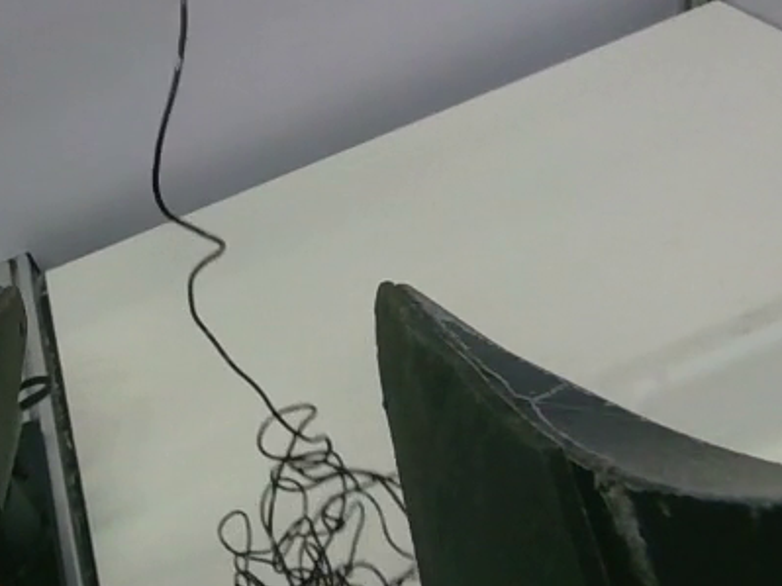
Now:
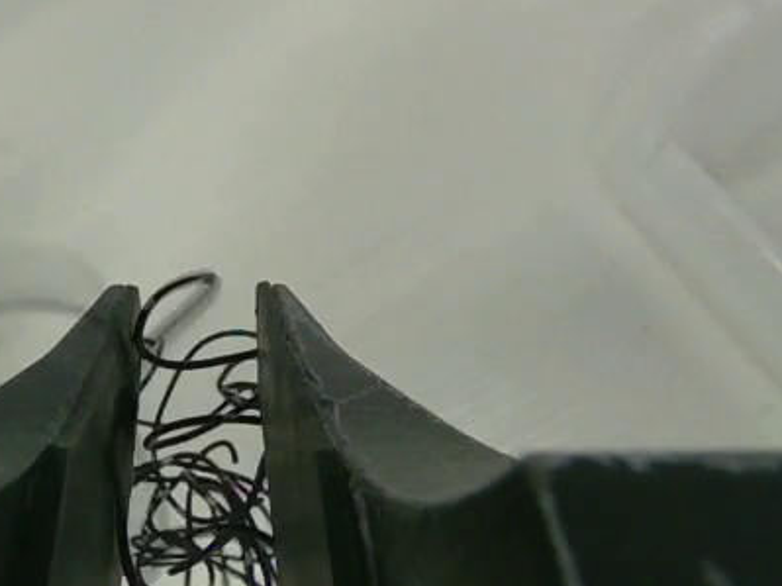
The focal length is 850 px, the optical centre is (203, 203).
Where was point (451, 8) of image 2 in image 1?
hidden
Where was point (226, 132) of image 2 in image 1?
[305, 399]
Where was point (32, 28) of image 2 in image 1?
[161, 295]
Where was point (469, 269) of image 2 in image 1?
hidden
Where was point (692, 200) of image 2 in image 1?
hidden
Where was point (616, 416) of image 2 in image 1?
out of view
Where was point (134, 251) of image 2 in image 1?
[228, 470]
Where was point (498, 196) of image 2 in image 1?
hidden
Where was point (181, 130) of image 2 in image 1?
[271, 391]
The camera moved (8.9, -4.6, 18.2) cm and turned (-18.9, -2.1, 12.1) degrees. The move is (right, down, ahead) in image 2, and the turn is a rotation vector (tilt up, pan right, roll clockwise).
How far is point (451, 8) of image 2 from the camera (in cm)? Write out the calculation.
Match in image 1: hidden, so can't triangulate
Depth ≈ 40.0 cm
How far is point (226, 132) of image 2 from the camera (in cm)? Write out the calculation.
Match in image 1: (305, 399)
Lens distortion: small
Without the rotation = (305, 399) rotated by (18.9, 2.1, -12.1) degrees = (344, 89)
Disparity in x = 344 - 226 = 118 px
Pixels from centre = 344 - 203 = 141 px
Depth = (focal length · move right - pixels from centre · move ahead) / disparity = (850 · 8.9 - 141 · 18.2) / 118 = (7565 - 2566.2) / 118 = 4998.8 / 118 = 42.4 cm
